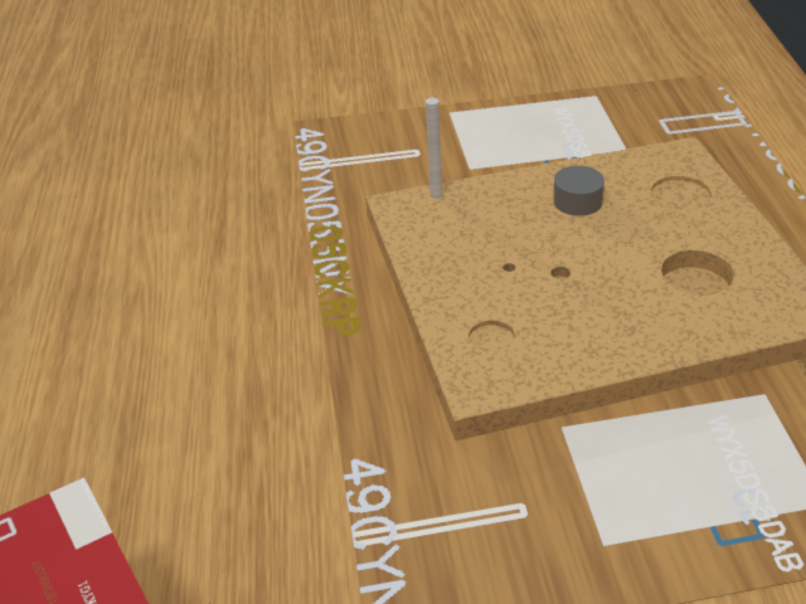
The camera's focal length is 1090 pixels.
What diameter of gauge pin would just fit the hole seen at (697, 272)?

approximately 4 cm

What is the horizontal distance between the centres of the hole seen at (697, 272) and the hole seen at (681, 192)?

approximately 7 cm

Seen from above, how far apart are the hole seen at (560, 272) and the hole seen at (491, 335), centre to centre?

approximately 6 cm

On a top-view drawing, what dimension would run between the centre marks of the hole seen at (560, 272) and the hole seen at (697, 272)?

approximately 7 cm

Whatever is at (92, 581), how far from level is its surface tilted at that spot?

approximately 0 degrees

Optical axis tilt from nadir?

approximately 50 degrees

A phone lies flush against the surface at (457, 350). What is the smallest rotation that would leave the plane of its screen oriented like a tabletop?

approximately 0 degrees

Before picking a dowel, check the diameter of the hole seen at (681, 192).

approximately 3 cm

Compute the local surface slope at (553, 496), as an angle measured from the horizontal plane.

approximately 0 degrees

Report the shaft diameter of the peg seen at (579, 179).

approximately 3 cm

